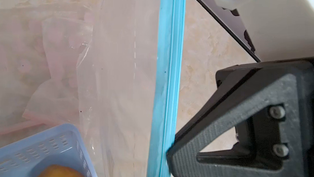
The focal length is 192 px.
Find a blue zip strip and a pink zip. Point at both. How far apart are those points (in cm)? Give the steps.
Blue zip strip: at (162, 91), depth ≈ 10.9 cm
Pink zip: at (32, 76), depth ≈ 37.0 cm
Gap across the image ≈ 23.0 cm
Depth gap = 37.0 − 10.9 = 26.1 cm
Total distance = √(gap across the image² + depth gap²) = √(23.0² + 26.1²) = 34.8 cm
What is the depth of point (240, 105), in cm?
10.5
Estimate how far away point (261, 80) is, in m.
0.108
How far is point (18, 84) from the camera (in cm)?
35.8
